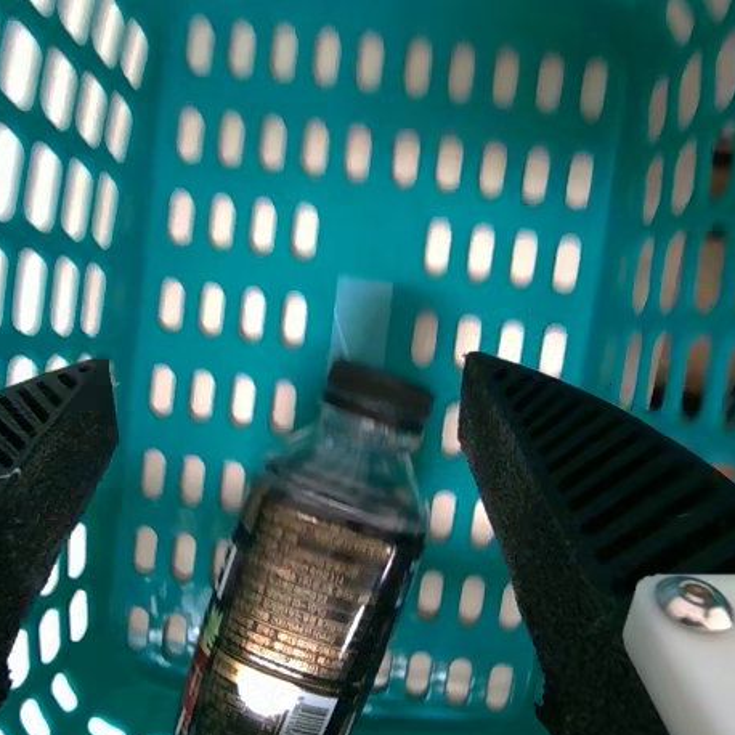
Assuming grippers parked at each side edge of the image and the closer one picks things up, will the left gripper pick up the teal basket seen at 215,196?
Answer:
yes
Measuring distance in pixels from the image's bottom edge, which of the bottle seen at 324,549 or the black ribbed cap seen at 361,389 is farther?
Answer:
the black ribbed cap
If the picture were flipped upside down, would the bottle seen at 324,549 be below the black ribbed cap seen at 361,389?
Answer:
no
